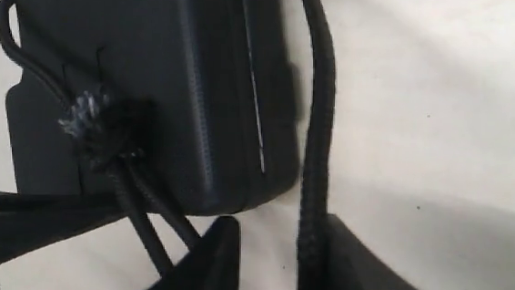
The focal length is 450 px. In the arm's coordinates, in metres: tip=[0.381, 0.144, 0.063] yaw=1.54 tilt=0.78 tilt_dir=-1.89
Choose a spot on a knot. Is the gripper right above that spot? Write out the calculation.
Knot: at (95, 125)
Where the gripper would land: (403, 208)
Error right in the image ≈ -0.101 m
Error up in the image ≈ 0.029 m
Image right, in the arm's axes = (cos(yaw), sin(yaw)) = (cos(1.54), sin(1.54)) = (0.031, 1.000)
Image up, in the arm's axes = (-sin(yaw), cos(yaw)) = (-1.000, 0.031)
Move = error right × image right + error up × image up = -0.101 × (0.031, 1.000) + 0.029 × (-1.000, 0.031) = (-0.032, -0.100) m
New position = tip + move = (0.381, 0.144) + (-0.032, -0.100) = (0.349, 0.044) m
Distance to move = √((-0.032)² + (-0.100)²) = 0.105 m
Lined up (within 0.02 m)? 0.105 ≥ 0.02, so no
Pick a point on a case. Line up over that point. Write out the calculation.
Case: at (155, 25)
Where the gripper would land: (403, 208)
Error right in the image ≈ -0.088 m
Error up in the image ≈ 0.070 m
Image right, in the arm's axes = (cos(yaw), sin(yaw)) = (cos(1.54), sin(1.54)) = (0.031, 1.000)
Image up, in the arm's axes = (-sin(yaw), cos(yaw)) = (-1.000, 0.031)
Move = error right × image right + error up × image up = -0.088 × (0.031, 1.000) + 0.070 × (-1.000, 0.031) = (-0.073, -0.086) m
New position = tip + move = (0.381, 0.144) + (-0.073, -0.086) = (0.308, 0.058) m
Distance to move = √((-0.073)² + (-0.086)²) = 0.113 m
Lined up before moving (within 0.02 m)? 0.113 ≥ 0.02, so no
